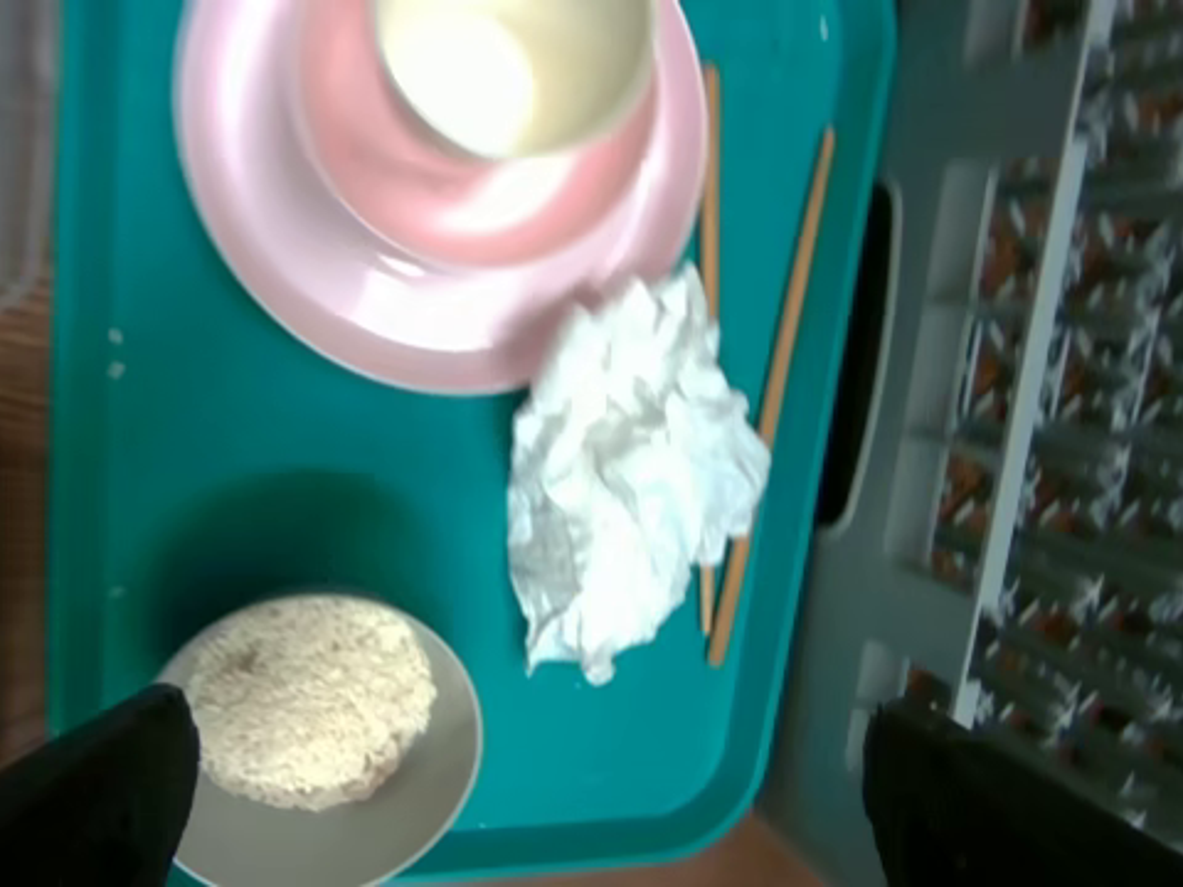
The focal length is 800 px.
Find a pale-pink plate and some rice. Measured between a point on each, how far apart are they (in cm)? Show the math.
Pale-pink plate: pixel (437, 331), depth ≈ 30.2 cm
Rice: pixel (311, 688), depth ≈ 31.0 cm
Gap across the image ≈ 14.6 cm
Depth gap = 31.0 − 30.2 = 0.8 cm
Distance = √(gap across the image² + depth gap²) = √(14.6² + 0.8²) = 14.6 cm
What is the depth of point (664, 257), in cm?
31.1
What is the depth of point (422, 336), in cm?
30.1
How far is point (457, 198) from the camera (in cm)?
27.9
